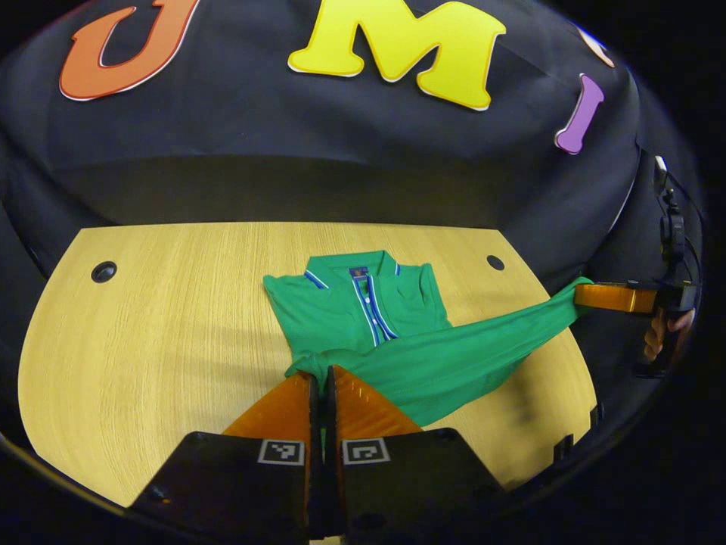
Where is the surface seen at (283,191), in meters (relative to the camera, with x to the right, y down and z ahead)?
(-0.120, -0.143, 0.340)

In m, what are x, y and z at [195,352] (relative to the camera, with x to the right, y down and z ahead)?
(-0.198, 0.110, 0.225)

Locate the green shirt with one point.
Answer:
(371, 318)

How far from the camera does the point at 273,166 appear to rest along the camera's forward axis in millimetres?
302

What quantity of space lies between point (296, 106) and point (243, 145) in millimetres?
97

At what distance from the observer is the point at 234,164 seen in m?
0.279

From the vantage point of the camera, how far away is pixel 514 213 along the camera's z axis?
48.8cm

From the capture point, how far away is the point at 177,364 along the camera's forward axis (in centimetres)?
20.6

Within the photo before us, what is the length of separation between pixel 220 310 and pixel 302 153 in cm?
27.3

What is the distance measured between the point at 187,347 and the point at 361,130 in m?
0.404

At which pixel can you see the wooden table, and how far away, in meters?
(152,341), 0.210 meters

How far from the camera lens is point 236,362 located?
23.6cm

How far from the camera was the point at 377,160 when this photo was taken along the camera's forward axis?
33.6 centimetres

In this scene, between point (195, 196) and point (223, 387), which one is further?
point (195, 196)

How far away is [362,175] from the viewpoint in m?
0.353

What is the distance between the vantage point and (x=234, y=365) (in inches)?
9.17

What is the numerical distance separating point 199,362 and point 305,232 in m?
0.284

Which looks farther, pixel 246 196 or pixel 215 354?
pixel 246 196
